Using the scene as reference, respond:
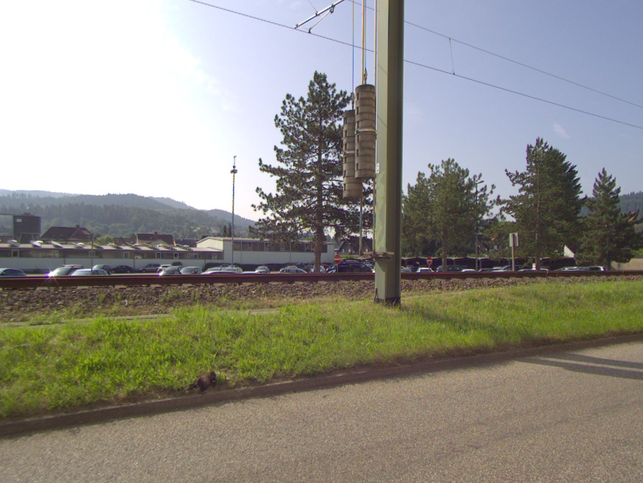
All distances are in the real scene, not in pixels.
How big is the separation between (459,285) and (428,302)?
307 cm

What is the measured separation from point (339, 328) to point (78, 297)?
4.31 meters

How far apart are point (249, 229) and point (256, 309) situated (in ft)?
81.4

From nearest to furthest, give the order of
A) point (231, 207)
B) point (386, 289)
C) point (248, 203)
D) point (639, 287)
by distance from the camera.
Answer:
point (386, 289) < point (639, 287) < point (248, 203) < point (231, 207)

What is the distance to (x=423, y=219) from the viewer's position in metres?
34.1

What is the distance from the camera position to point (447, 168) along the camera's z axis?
3438cm

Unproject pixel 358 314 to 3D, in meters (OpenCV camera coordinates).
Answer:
(0.61, 1.16, 7.66)

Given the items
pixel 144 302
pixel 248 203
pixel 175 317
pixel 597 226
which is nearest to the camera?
pixel 175 317

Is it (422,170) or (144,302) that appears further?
(422,170)

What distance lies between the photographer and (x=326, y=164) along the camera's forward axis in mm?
30625

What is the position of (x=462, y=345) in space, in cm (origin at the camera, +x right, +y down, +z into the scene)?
(205, 146, 679)

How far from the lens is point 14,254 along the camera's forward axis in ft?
249

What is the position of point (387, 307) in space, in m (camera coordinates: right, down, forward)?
(1.21, 1.17, 8.54)

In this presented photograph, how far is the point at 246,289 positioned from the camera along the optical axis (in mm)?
8967

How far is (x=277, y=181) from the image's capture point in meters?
25.1

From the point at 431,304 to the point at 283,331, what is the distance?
379 cm

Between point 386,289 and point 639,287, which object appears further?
point 639,287

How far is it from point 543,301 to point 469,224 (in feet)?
74.2

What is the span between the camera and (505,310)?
9.02m

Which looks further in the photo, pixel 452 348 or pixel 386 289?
pixel 386 289

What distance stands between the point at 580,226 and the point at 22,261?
81.9 metres

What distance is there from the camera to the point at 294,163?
3071 cm

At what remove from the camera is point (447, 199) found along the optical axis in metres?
32.1
